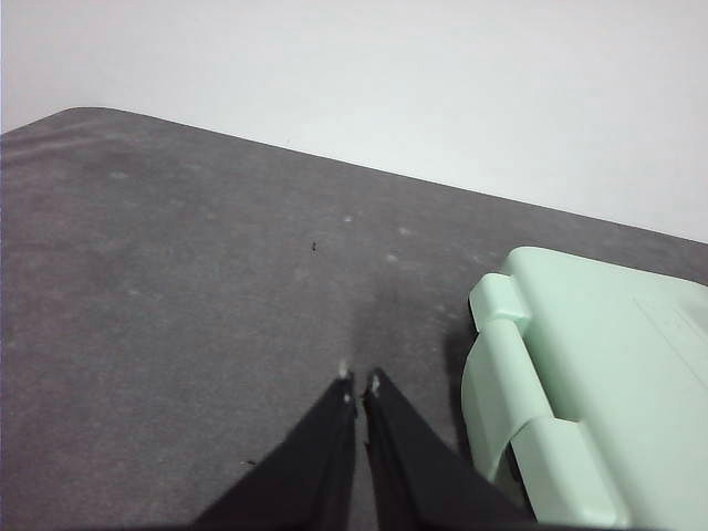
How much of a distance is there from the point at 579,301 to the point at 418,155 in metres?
0.45

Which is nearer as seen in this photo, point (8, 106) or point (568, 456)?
point (568, 456)

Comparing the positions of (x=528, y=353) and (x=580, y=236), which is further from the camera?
(x=580, y=236)

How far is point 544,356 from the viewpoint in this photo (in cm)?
26.0

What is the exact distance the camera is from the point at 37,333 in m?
0.30

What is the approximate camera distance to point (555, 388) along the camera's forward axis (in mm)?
240

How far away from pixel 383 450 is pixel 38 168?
513 millimetres

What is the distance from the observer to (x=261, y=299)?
37.7 centimetres

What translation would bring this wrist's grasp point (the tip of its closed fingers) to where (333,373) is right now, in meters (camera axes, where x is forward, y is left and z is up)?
(0.201, 0.020, -0.040)

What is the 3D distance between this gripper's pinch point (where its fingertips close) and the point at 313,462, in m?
0.04

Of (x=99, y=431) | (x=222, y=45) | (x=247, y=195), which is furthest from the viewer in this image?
(x=222, y=45)

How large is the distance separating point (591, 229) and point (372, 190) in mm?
314

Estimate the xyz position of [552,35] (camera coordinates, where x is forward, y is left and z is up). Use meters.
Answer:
(0.627, -0.236, 0.286)

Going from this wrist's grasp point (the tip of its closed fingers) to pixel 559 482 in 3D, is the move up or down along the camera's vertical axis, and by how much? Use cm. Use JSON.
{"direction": "down", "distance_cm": 5.1}

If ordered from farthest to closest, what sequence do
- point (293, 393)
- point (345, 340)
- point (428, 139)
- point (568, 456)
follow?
point (428, 139), point (345, 340), point (293, 393), point (568, 456)

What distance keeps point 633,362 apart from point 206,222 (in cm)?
35.8

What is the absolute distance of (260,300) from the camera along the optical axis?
37.6 centimetres

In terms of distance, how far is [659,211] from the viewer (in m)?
0.74

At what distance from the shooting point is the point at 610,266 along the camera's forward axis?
35.6 cm

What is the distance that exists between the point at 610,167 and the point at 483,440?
0.58 meters

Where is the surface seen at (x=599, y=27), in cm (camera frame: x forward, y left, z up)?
(62.1, -29.1, 29.4)

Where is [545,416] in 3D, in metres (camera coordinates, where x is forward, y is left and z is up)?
(0.218, -0.079, -0.065)

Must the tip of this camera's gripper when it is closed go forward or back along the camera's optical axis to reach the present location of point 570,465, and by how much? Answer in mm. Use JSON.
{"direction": "forward", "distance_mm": 70}

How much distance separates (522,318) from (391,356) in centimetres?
10.5

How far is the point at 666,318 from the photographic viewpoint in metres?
0.30

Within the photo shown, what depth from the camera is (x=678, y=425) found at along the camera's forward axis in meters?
0.21

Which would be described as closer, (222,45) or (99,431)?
(99,431)
